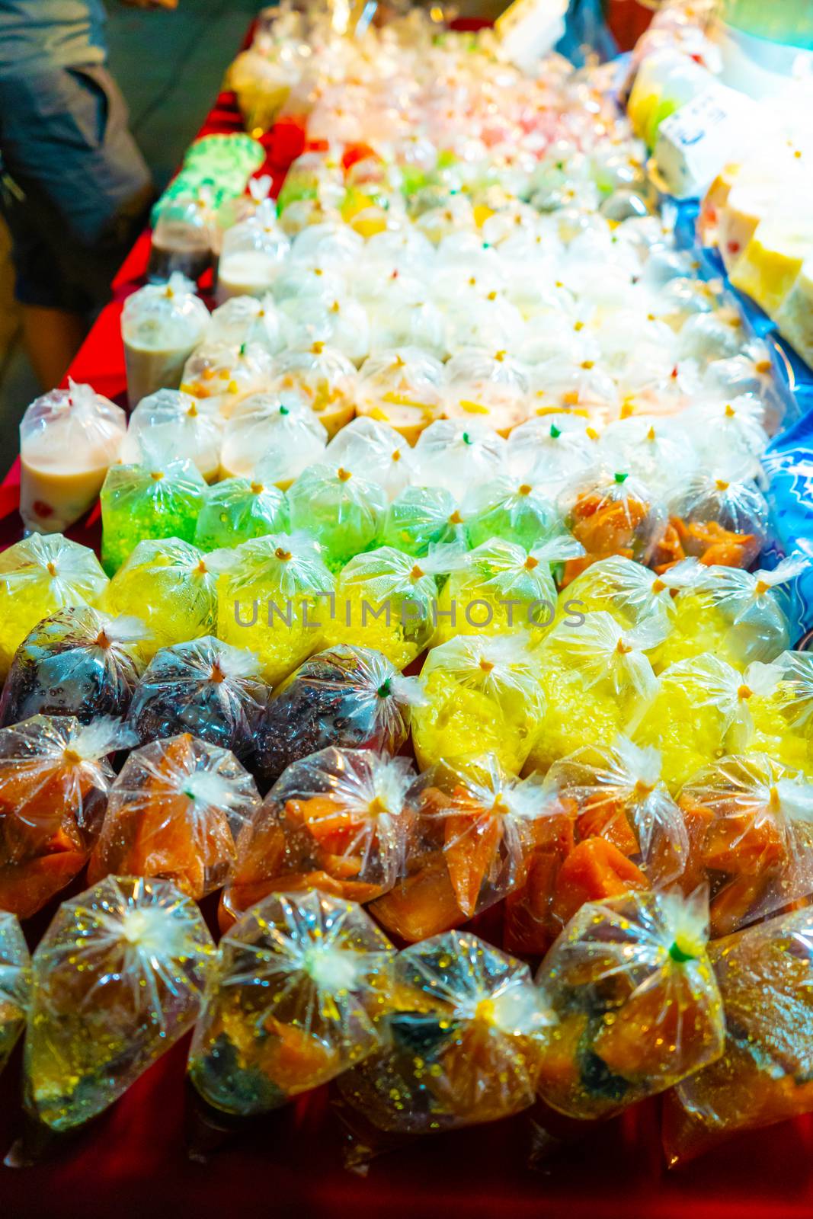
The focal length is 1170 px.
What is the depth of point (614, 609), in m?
0.811
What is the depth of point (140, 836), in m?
0.671
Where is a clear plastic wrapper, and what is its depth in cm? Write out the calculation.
Pixel: (110, 993)
Opposite edges: (46, 1125), (168, 881)
Apparent size = sqrt((168 - 46)^2 + (1125 - 881)^2) = 273 px
Physical size: about 14.0 cm
Distance from the camera = focal length * physical size / apparent size = 1170 * 14.0 / 273 = 60.0 cm
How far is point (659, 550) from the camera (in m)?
0.887
